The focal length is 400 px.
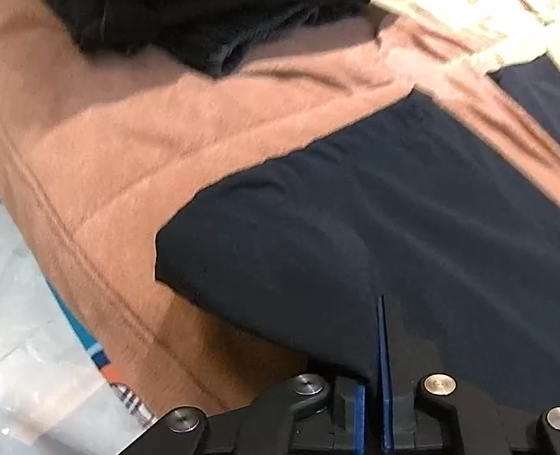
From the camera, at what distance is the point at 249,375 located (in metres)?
0.126

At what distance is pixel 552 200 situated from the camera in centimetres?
22.6

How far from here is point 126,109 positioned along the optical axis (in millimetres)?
162

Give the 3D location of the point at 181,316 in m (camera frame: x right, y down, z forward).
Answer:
(-0.034, 0.030, 0.130)

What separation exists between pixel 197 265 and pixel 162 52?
0.419 ft

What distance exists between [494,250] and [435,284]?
0.161 ft

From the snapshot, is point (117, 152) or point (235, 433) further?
point (117, 152)

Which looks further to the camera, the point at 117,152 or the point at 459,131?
the point at 459,131

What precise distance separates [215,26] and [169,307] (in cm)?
14.1

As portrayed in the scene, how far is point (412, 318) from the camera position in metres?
0.150

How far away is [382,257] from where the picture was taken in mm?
162

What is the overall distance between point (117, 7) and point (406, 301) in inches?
6.84

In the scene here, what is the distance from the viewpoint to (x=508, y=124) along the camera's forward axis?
0.861 feet

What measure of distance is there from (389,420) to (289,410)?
2.0 cm

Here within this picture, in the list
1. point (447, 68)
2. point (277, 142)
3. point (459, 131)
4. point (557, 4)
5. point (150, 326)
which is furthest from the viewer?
point (557, 4)

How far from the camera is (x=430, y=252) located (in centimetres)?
17.0

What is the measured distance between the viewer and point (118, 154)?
5.93 inches

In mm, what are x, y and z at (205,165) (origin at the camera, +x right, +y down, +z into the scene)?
(-31, -25, 163)

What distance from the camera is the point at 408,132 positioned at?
0.713 feet

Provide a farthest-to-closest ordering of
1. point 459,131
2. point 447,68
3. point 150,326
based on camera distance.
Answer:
point 447,68 > point 459,131 > point 150,326

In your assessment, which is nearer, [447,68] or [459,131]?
[459,131]

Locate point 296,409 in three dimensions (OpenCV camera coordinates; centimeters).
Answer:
(0.2, 3.7, 7.7)
